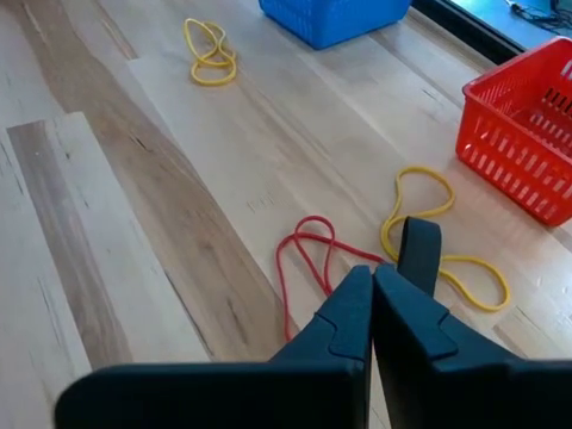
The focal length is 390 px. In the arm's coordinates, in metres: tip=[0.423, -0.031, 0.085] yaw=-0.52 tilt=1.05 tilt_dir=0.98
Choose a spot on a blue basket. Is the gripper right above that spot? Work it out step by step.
Blue basket: at (324, 22)
Spot straight below the gripper: (336, 379)
Error right in the picture: about -0.016 m
Error up in the picture: about 0.284 m
Picture right, in the arm's axes = (cos(yaw), sin(yaw)) = (cos(-0.52), sin(-0.52)) = (0.868, -0.497)
Picture up, in the arm's axes = (-sin(yaw), cos(yaw)) = (0.497, 0.868)
Move = error right * picture right + error up * picture up = -0.016 * (0.868, -0.497) + 0.284 * (0.497, 0.868) = (0.127, 0.254) m
Goal = tip + move = (0.423, -0.031) + (0.127, 0.254) = (0.550, 0.223) m
Distance to move = sqrt(0.127^2 + 0.254^2) = 0.284 m
Lined up (within 0.02 m)? 0.284 >= 0.02, so no
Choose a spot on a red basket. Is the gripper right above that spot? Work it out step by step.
Red basket: at (571, 123)
Spot straight below the gripper: (336, 379)
Error right in the picture: about 0.206 m
Error up in the picture: about 0.223 m
Picture right, in the arm's axes = (cos(yaw), sin(yaw)) = (cos(-0.52), sin(-0.52)) = (0.868, -0.497)
Picture up, in the arm's axes = (-sin(yaw), cos(yaw)) = (0.497, 0.868)
Move = error right * picture right + error up * picture up = 0.206 * (0.868, -0.497) + 0.223 * (0.497, 0.868) = (0.290, 0.091) m
Goal = tip + move = (0.423, -0.031) + (0.290, 0.091) = (0.713, 0.060) m
Distance to move = sqrt(0.290^2 + 0.091^2) = 0.304 m
Lined up (within 0.02 m)? 0.304 >= 0.02, so no
